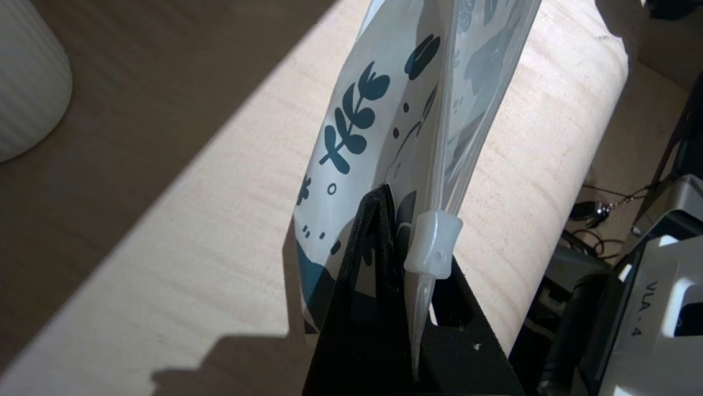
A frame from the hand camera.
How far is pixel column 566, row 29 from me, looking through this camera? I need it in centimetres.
30.3 cm.

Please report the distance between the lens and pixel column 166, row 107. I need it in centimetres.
22.4 cm.

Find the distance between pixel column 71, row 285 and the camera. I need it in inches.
7.3 in.

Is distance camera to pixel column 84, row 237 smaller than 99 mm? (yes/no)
No.

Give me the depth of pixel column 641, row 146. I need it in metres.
1.250 m.

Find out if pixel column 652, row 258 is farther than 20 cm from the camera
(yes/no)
Yes.

